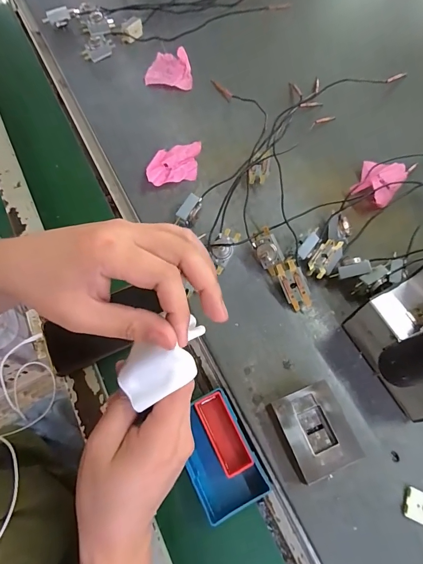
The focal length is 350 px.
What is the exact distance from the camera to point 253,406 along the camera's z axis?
383 millimetres

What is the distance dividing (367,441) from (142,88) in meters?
0.605

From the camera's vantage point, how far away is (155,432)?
21.4 centimetres

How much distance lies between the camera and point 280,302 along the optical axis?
436 millimetres

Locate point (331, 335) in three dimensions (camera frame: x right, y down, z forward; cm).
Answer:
(14.5, 6.5, 42.0)

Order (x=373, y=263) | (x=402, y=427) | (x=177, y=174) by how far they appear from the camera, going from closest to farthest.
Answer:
(x=402, y=427), (x=373, y=263), (x=177, y=174)

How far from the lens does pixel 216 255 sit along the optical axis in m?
0.438

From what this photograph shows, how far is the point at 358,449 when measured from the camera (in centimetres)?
34.2

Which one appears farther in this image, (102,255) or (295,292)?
(295,292)

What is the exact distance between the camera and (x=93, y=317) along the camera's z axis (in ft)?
0.676

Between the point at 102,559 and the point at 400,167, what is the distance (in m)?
0.559

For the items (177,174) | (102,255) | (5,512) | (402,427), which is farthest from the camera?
(177,174)

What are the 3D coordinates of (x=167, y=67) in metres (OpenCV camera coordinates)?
(-0.075, -0.367, 0.594)

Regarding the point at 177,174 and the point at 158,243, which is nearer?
the point at 158,243

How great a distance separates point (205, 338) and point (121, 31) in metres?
0.556

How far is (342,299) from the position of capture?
17.44 inches

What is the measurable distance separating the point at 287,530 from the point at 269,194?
0.411m

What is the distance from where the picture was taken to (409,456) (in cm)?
36.2

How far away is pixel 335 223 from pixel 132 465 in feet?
1.221

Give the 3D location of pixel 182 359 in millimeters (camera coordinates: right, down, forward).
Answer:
(-18, 48, 215)

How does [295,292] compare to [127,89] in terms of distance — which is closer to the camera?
[295,292]

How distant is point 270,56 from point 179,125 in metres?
0.287

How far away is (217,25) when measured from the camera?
2.103 feet
